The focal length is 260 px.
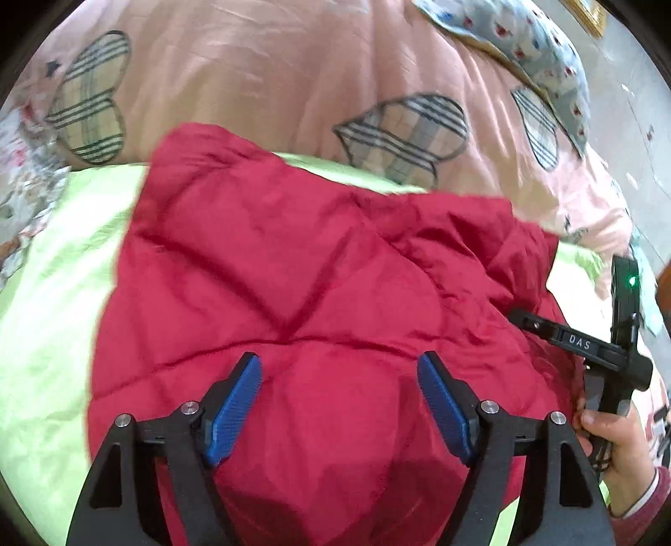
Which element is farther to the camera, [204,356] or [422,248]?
[422,248]

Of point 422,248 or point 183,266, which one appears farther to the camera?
point 422,248

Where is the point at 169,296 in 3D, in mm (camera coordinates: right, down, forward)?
(-94, 8, 126)

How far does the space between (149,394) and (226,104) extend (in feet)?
0.858

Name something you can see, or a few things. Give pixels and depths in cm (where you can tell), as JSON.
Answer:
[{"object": "red quilted jacket", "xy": [319, 286]}, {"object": "pink quilt", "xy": [294, 67], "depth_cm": 18.3}, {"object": "light green sheet", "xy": [50, 303]}]

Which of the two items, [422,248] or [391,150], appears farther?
[391,150]

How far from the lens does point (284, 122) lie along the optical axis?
23.0 cm

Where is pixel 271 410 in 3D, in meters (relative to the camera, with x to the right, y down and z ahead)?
(-0.031, 0.062, 0.112)

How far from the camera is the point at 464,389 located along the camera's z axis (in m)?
0.081

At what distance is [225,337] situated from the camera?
12.6 cm

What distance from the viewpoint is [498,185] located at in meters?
0.288

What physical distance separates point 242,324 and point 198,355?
0.097 ft

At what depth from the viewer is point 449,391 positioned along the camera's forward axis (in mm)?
82

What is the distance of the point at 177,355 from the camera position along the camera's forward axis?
11.3cm

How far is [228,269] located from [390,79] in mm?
234

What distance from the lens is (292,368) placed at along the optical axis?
0.128m

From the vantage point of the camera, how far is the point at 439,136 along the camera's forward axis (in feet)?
0.804

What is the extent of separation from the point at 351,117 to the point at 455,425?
27.1cm
